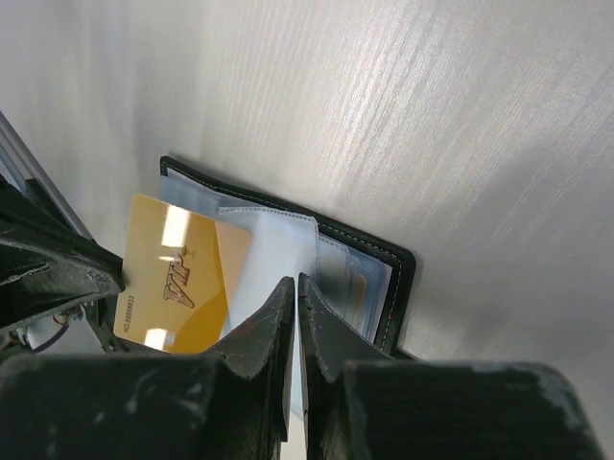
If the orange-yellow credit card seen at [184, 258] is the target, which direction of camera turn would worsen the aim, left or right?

right

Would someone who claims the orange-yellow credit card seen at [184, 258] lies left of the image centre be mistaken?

no

